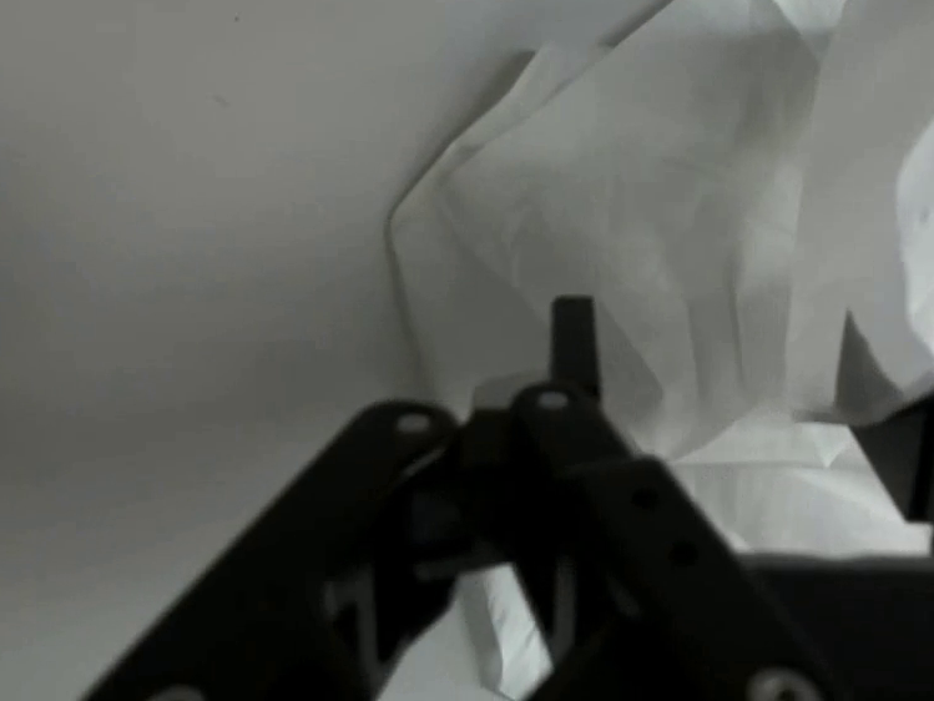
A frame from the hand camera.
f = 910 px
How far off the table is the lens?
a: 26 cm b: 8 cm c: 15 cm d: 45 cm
a
